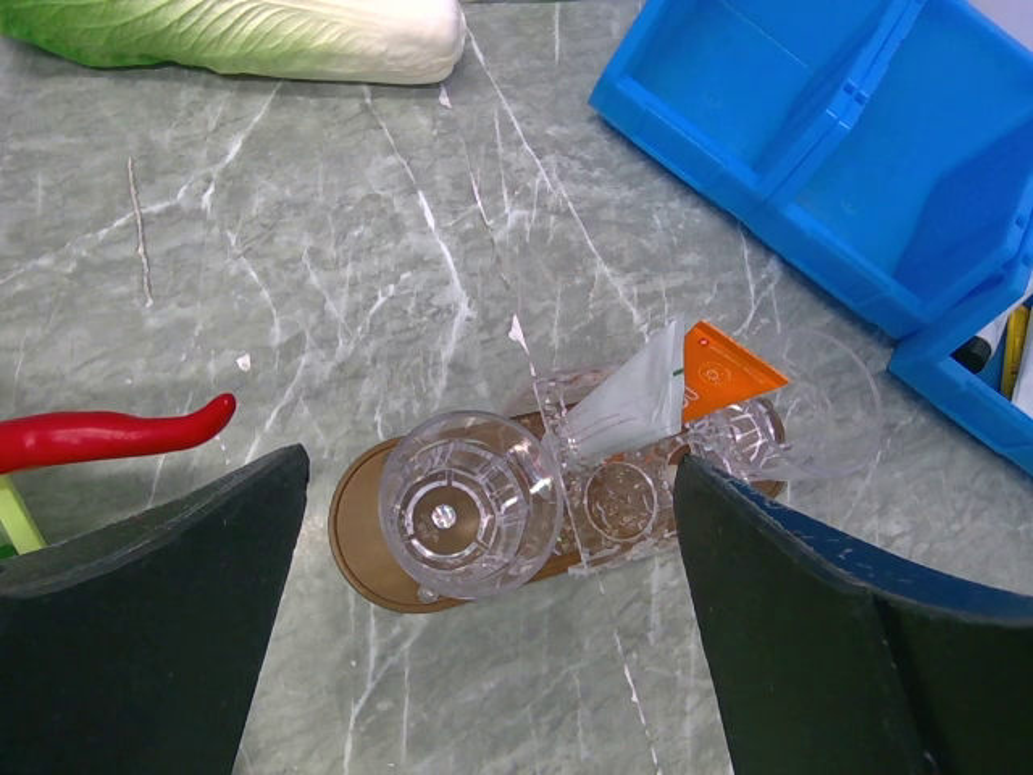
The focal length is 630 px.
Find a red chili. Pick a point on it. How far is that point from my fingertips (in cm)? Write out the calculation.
Where the fingertips would meet: at (489, 467), depth ≈ 14.9 cm
Red chili: at (58, 436), depth ≈ 24.5 cm
Forward = object depth - fingertip depth = 24.5 - 14.9 = 9.6 cm
Right of the fingertips ≈ -17.2 cm
Down from the fingertips ≈ 0.0 cm
Total distance = √(forward² + right² + down²) = √(9.6² + (-17.2)² + 0.0²) = 19.7 cm
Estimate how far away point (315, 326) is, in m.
0.41
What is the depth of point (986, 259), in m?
0.43
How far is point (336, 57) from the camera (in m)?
0.42
